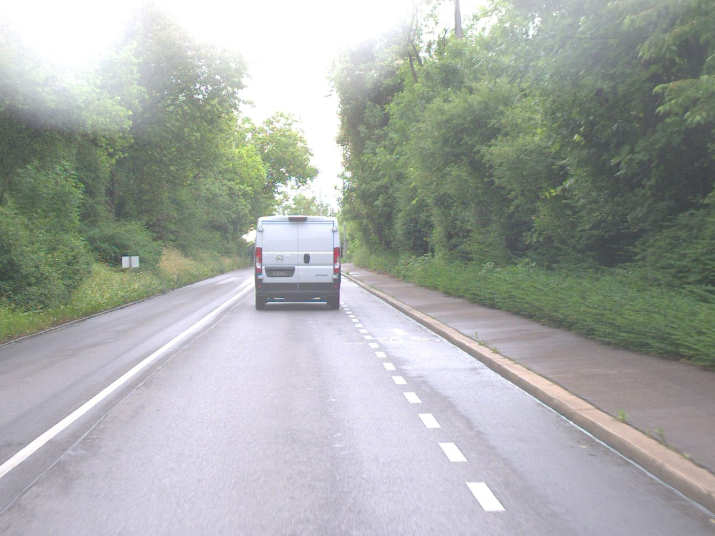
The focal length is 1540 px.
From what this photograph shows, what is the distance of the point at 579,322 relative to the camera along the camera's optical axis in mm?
22524

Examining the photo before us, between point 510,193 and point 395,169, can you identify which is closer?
point 510,193

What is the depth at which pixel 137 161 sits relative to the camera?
72670 mm

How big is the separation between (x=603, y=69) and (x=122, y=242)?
127ft

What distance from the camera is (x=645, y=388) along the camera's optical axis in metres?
14.1

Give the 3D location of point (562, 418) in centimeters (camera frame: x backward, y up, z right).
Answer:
(-1322, -128, 175)

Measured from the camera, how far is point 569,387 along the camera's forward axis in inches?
584

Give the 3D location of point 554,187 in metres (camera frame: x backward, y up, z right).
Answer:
(-30.37, 1.57, 3.88)

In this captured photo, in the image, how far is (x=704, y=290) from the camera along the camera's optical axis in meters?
18.9

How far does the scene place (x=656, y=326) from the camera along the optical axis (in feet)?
57.0

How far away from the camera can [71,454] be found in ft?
36.3

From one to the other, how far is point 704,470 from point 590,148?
14335mm

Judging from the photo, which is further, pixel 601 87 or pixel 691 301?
pixel 601 87

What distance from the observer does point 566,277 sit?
87.6 ft

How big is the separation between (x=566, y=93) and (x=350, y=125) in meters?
52.0

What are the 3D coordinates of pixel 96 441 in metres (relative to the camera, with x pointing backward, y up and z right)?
(-11.78, -1.32, -2.00)

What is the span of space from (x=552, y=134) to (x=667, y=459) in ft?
48.1

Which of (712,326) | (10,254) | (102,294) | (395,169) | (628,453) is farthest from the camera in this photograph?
(395,169)

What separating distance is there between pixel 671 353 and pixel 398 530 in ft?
31.9

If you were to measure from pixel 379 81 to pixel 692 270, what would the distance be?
168 feet

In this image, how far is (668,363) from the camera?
16.2m

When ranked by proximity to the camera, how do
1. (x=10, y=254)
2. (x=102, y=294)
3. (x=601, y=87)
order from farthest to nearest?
1. (x=102, y=294)
2. (x=10, y=254)
3. (x=601, y=87)
